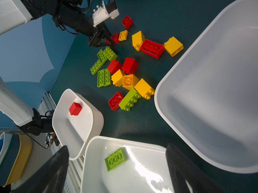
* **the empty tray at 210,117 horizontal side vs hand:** right
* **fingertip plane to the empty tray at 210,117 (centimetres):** 10
